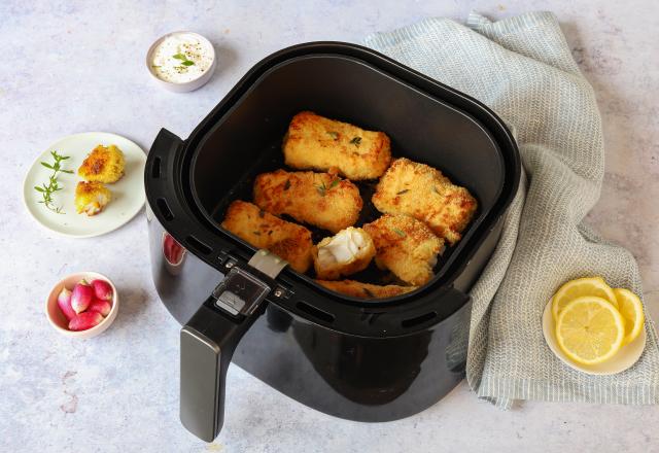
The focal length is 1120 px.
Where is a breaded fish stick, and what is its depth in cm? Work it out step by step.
Position in the image: (309, 198)
Edges: (254, 186), (360, 208)
Size in the image = √((360 - 254)² + (208 - 186)²) = 108 px
Real size ≈ 9.7 cm
Depth = focal length · real size / size in the image = 1120 · 9.7 / 108 = 100.6 cm
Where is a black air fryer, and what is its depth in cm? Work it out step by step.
Position in the image: (290, 302)
Edges: (213, 438), (399, 64)
Size in the image = √((399 - 213)² + (438 - 64)²) = 418 px
Real size ≈ 33.9 cm
Depth = focal length · real size / size in the image = 1120 · 33.9 / 418 = 90.8 cm
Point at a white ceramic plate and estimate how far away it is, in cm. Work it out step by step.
Position in the image: (65, 197)
Edges: (25, 203), (143, 172)
Size in the image = √((143 - 25)² + (203 - 172)²) = 122 px
Real size ≈ 11.6 cm
Depth = focal length · real size / size in the image = 1120 · 11.6 / 122 = 106.5 cm
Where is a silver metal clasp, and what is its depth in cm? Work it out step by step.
Position in the image: (247, 284)
Edges: (219, 308), (278, 256)
Size in the image = √((278 - 219)² + (308 - 256)²) = 79 px
Real size ≈ 5.8 cm
Depth = focal length · real size / size in the image = 1120 · 5.8 / 79 = 82.2 cm
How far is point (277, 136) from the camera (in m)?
1.044
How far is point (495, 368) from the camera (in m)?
0.948
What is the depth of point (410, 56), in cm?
112.3
